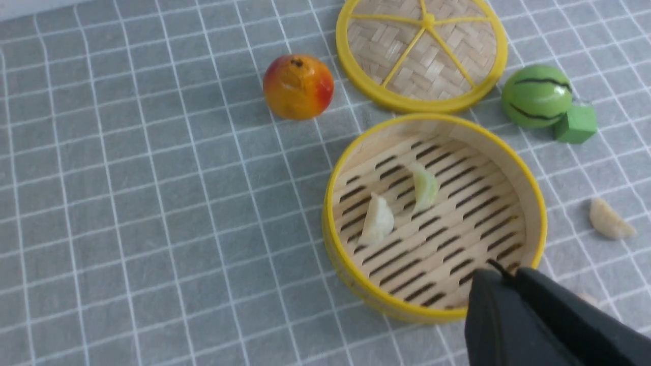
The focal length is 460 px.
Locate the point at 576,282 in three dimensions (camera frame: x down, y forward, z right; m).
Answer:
(0.106, 0.516, 0.277)

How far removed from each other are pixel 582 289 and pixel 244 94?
45.7cm

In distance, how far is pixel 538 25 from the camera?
2.187 feet

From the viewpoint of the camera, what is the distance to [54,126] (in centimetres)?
54.1

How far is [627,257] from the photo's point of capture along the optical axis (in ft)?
1.750

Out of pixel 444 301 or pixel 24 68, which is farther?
pixel 24 68

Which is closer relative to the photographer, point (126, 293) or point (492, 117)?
point (126, 293)

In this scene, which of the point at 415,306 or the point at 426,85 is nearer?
the point at 415,306

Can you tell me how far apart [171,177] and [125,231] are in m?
0.076

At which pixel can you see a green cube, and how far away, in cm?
[575,123], 55.3 cm

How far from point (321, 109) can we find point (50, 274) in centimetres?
33.9

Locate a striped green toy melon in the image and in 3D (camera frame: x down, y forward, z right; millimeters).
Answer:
(537, 96), at (-106, 530, 239)

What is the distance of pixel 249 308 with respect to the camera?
47.4cm

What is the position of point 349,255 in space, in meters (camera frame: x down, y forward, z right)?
(0.070, 0.475, 0.021)

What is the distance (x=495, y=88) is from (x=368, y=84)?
0.571 feet

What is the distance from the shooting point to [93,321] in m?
0.459

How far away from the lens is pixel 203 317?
1.533 ft

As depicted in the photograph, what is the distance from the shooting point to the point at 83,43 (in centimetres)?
59.1

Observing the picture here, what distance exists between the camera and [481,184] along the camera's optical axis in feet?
1.669
